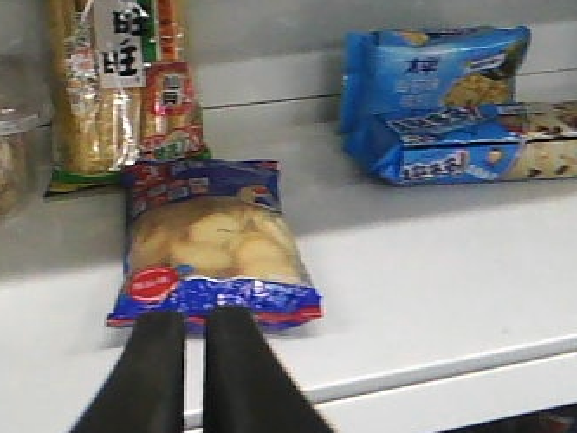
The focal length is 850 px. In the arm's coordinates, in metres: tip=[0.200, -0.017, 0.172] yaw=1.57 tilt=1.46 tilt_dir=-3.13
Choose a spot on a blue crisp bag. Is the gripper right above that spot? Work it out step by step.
Blue crisp bag: pixel (210, 238)
Going straight down, the gripper lands: below the picture
Offset right in the picture ≈ 0.009 m
Offset up in the picture ≈ 0.340 m
Picture right, in the arm's axes = (cos(yaw), sin(yaw)) = (cos(1.57), sin(1.57)) = (0.001, 1.000)
Picture up, in the arm's axes = (-sin(yaw), cos(yaw)) = (-1.000, 0.001)
Move = offset right × picture right + offset up × picture up = 0.009 × (0.001, 1.000) + 0.340 × (-1.000, 0.001) = (-0.340, 0.009) m
Goal = tip + move = (0.200, -0.017) + (-0.340, 0.009) = (-0.140, -0.008) m
Distance to move = √((-0.340)² + 0.009²) = 0.340 m
Lined up (within 0.02 m)? 0.340 ≥ 0.02, so no
